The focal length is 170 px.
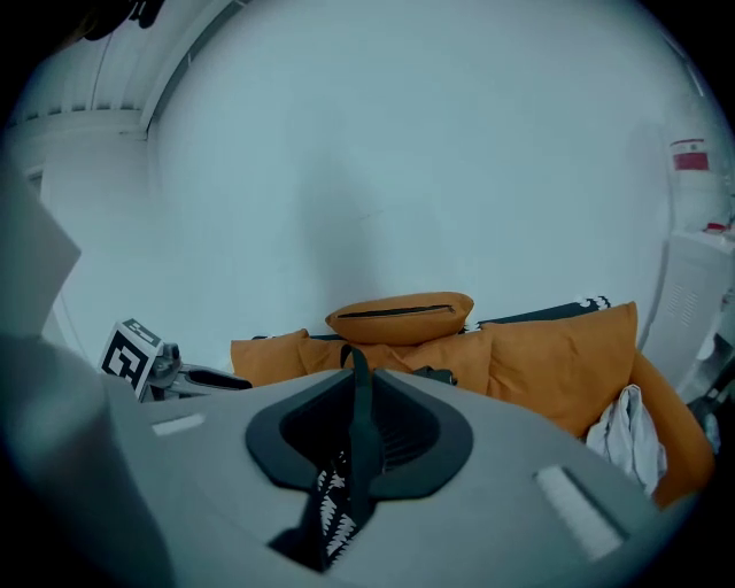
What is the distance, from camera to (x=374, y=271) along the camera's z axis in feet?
1.72

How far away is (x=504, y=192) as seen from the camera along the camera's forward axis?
34.5 centimetres

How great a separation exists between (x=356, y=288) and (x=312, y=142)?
48.9 cm

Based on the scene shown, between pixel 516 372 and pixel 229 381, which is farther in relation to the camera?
pixel 516 372

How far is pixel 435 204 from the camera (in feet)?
1.36

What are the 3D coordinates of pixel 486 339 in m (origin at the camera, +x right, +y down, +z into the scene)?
(0.255, 0.109, 0.323)

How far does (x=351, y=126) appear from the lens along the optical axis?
0.39m

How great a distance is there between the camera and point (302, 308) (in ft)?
2.15

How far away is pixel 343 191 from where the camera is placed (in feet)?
1.52

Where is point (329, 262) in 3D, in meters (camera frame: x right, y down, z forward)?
(-0.126, -0.086, 0.556)

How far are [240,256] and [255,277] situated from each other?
0.12m

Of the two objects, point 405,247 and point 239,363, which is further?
point 239,363

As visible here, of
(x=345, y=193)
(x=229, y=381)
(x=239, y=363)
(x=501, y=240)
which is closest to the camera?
(x=229, y=381)

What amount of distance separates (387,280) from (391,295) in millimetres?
49

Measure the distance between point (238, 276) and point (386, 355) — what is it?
2.459ft

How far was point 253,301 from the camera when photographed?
0.72 metres

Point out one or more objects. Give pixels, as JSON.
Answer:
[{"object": "thin black strap", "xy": [358, 395]}]

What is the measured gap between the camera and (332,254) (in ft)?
1.78
